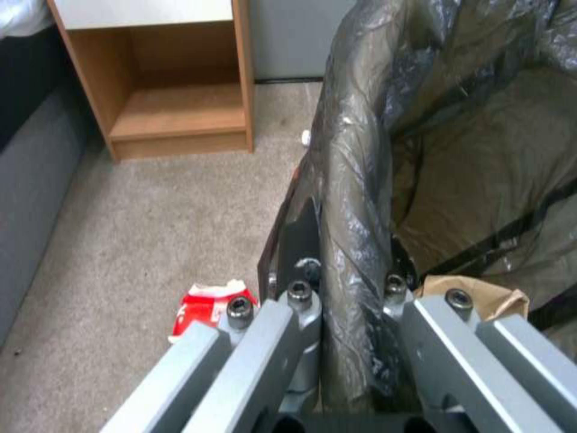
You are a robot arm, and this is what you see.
distance the red-and-white carton at (207, 304) to the bin at (354, 175)	45 cm
the bin at (354, 175) or the red-and-white carton at (207, 304) nearer camera	the bin
depth reading for the surface at (51, 33)	63 cm
direct distance the surface at (76, 350)–the surface at (51, 33)	51 cm
farther from viewpoint the surface at (76, 350) vs the surface at (149, 275)	the surface at (149, 275)
the surface at (41, 331) camera range	52 cm
